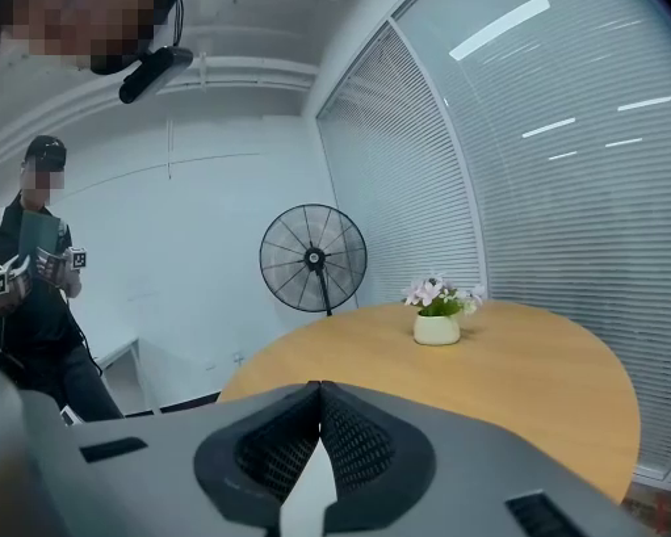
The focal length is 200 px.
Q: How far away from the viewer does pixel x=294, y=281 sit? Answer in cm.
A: around 139.0 cm
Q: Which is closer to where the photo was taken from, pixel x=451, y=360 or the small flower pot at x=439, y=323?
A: pixel x=451, y=360
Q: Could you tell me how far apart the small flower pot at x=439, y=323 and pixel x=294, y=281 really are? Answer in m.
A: around 1.082 m
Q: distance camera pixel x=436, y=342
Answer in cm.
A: around 46.3 cm
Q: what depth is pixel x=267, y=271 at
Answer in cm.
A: around 132.1 cm
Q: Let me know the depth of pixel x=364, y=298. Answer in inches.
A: around 63.7 in
